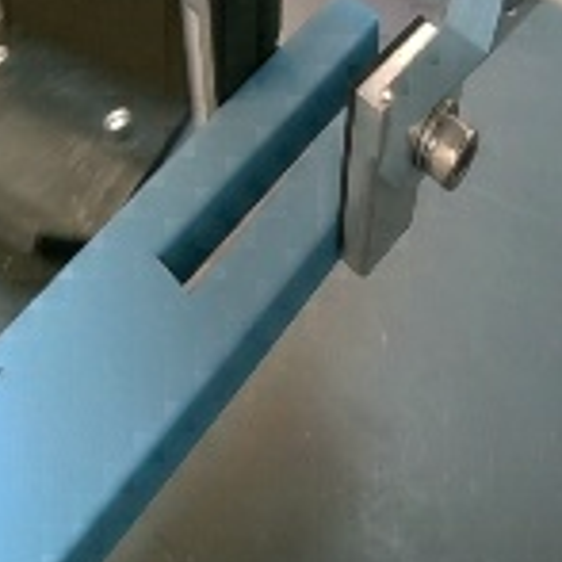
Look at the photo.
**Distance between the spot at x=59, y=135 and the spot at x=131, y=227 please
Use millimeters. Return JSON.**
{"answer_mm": 165}

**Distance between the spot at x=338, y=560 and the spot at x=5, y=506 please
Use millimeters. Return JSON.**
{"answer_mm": 117}

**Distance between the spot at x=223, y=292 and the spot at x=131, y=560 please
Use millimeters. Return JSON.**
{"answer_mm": 101}

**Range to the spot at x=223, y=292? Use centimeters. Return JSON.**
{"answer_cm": 12.9}

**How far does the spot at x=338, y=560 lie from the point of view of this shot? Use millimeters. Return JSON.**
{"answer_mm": 195}

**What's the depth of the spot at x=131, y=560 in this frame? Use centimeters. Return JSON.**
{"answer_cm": 19.5}

